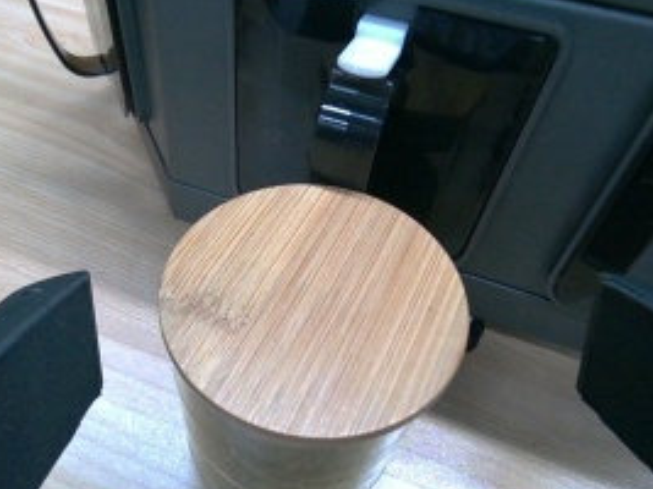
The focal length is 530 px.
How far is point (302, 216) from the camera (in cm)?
13.1
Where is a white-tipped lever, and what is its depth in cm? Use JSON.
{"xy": [368, 57], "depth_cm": 12.4}
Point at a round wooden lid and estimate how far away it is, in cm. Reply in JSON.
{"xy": [314, 299], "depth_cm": 11.5}
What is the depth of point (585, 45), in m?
0.12
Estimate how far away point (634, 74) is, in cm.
12.1
